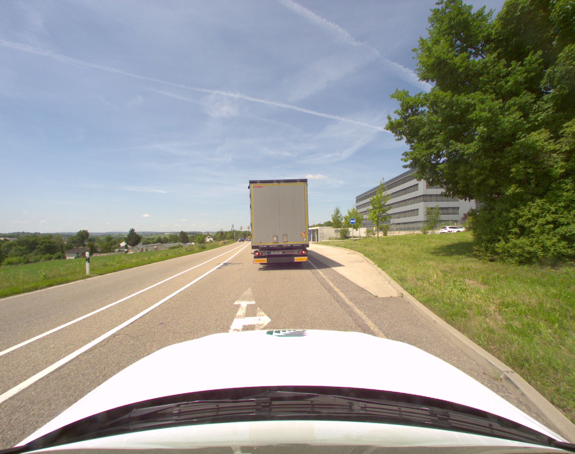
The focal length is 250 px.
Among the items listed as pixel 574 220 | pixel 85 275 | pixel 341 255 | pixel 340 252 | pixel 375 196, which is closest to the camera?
pixel 574 220

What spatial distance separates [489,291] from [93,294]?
10.2 metres

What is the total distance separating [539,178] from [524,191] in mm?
532

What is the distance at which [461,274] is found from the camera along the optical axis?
7237 millimetres

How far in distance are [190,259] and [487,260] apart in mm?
17140

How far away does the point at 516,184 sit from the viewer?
8.75m

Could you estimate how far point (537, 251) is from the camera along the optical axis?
758 centimetres

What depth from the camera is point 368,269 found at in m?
10.4

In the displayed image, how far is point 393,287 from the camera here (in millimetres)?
6872

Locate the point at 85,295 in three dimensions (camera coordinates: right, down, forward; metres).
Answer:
(-5.86, 1.97, 6.93)

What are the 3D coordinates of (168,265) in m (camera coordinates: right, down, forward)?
(-7.30, 2.33, 14.78)

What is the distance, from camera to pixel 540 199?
7.90 meters

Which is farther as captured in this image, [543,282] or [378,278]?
[378,278]

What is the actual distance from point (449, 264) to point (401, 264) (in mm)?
1579

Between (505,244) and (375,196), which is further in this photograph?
(375,196)

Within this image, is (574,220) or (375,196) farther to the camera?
(375,196)

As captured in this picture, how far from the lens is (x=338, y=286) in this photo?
23.5 ft

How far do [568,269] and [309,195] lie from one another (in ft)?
26.7

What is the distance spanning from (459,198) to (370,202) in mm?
14043

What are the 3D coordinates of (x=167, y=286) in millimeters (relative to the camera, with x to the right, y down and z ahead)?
(-3913, 1917, 7829)

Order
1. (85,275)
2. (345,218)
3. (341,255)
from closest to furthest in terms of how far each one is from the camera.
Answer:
(85,275) → (341,255) → (345,218)

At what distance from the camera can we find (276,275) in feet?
30.7

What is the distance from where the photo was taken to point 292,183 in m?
10.8
